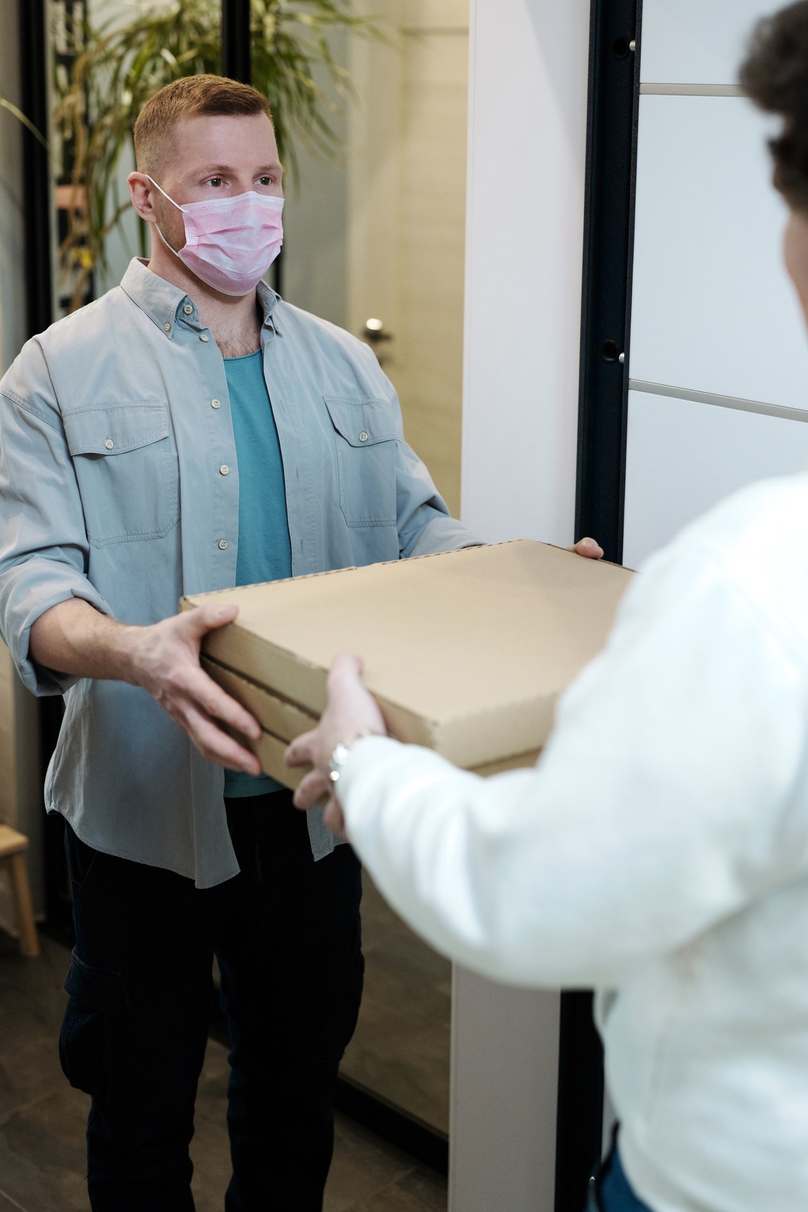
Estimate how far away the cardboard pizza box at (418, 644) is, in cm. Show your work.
Edge pixels: (202, 653), (631, 579)
Real span ≈ 37.7 cm
Span in pixels = √((631 - 202)² + (653 - 579)²) = 435 px
Focal length ≈ 1240 px
Distance from the camera = focal length · real span / span in pixels = 1240 · 37.7 / 435 = 107.5 cm
